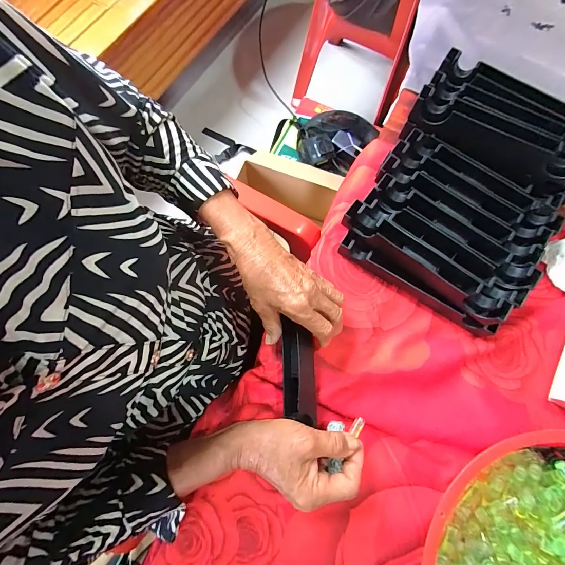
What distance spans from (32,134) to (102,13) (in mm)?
960

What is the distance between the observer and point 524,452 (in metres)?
0.291

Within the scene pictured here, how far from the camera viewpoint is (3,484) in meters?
0.178

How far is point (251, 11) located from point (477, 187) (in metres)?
1.279

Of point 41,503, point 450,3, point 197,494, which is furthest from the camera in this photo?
point 450,3

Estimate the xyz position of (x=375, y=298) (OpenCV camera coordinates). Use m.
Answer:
(0.112, 0.019, 0.368)

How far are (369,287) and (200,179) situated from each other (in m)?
0.226

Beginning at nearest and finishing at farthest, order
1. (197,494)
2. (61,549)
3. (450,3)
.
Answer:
(61,549), (197,494), (450,3)

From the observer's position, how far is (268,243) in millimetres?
302

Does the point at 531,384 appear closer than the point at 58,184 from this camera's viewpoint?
No

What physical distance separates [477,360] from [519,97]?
0.971 ft

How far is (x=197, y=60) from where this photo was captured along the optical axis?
110.8cm

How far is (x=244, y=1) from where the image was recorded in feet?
3.586

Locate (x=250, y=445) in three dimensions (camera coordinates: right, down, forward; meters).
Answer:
(-0.028, 0.144, 0.271)

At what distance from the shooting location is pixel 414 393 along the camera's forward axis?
0.333m

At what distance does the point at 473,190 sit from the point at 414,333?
177mm

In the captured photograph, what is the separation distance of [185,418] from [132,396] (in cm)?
14.2

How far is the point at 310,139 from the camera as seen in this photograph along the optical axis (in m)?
0.886

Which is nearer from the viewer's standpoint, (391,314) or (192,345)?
(192,345)

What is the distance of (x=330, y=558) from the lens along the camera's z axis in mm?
306

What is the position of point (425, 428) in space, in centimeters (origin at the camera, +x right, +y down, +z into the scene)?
(15.1, 15.4, 32.4)

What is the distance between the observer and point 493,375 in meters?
0.350

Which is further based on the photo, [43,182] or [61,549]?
[61,549]
